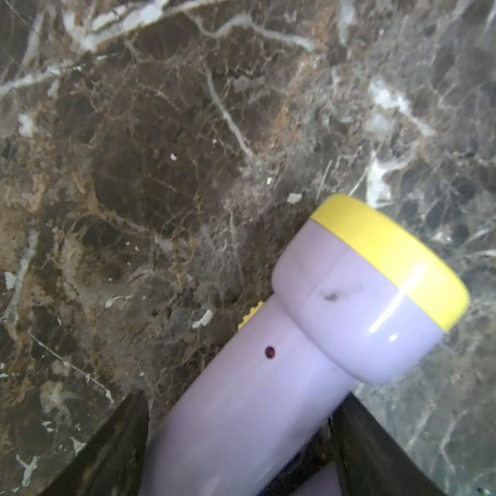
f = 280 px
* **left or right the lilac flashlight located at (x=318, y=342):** right
